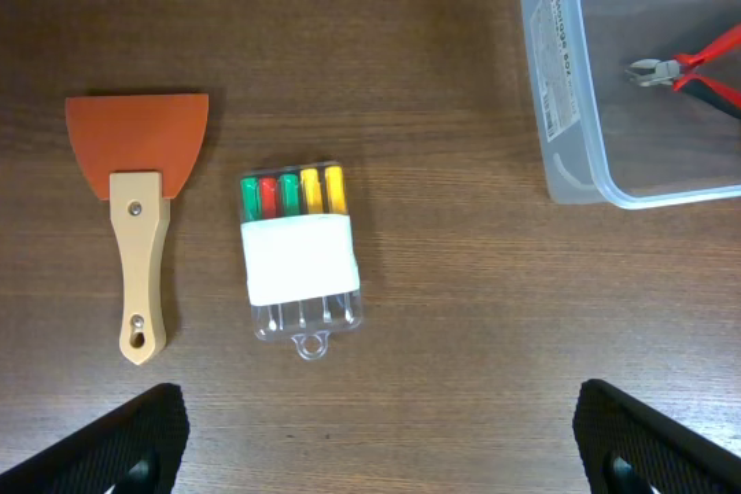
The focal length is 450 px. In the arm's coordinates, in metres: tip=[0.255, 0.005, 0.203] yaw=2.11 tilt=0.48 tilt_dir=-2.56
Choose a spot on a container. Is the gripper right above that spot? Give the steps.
Container: at (302, 268)
Going straight down, the gripper lands at: (389, 305)
Offset right in the picture ≈ -0.054 m
Offset up in the picture ≈ 0.027 m
Picture right, in the arm's axes = (cos(yaw), sin(yaw)) = (cos(2.11), sin(2.11)) = (-0.513, 0.858)
Picture up, in the arm's axes = (-sin(yaw), cos(yaw)) = (-0.858, -0.513)
Move = offset right × picture right + offset up × picture up = -0.054 × (-0.513, 0.858) + 0.027 × (-0.858, -0.513) = (0.005, -0.060) m
Goal = tip + move = (0.255, 0.005) + (0.005, -0.060) = (0.260, -0.055) m
Length of the move = √(0.005² + (-0.060)²) = 0.060 m
Lined up (within 0.02 m)? 0.060 ≥ 0.02, so no
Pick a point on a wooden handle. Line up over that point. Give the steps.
Wooden handle: at (140, 206)
Going straight down, the gripper lands at: (389, 305)
Offset right in the picture ≈ -0.166 m
Offset up in the picture ≈ 0.067 m
Picture right, in the arm's axes = (cos(yaw), sin(yaw)) = (cos(2.11), sin(2.11)) = (-0.513, 0.858)
Picture up, in the arm's axes = (-sin(yaw), cos(yaw)) = (-0.858, -0.513)
Move = offset right × picture right + offset up × picture up = -0.166 × (-0.513, 0.858) + 0.067 × (-0.858, -0.513) = (0.028, -0.177) m
Goal = tip + move = (0.255, 0.005) + (0.028, -0.177) = (0.283, -0.172) m
Length of the move = √(0.028² + (-0.177)²) = 0.179 m
Lined up to begin with (within 0.02 m)? 0.179 ≥ 0.02, so no
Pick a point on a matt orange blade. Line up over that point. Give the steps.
Matt orange blade: at (133, 132)
Going straight down, the gripper lands at: (389, 305)
Offset right in the picture ≈ -0.172 m
Offset up in the picture ≈ 0.117 m
Picture right, in the arm's axes = (cos(yaw), sin(yaw)) = (cos(2.11), sin(2.11)) = (-0.513, 0.858)
Picture up, in the arm's axes = (-sin(yaw), cos(yaw)) = (-0.858, -0.513)
Move = offset right × picture right + offset up × picture up = -0.172 × (-0.513, 0.858) + 0.117 × (-0.858, -0.513) = (-0.012, -0.208) m
Goal = tip + move = (0.255, 0.005) + (-0.012, -0.208) = (0.243, -0.203) m
Length of the move = √((-0.012)² + (-0.208)²) = 0.208 m
Lined up to begin with (within 0.02 m)? 0.208 ≥ 0.02, so no
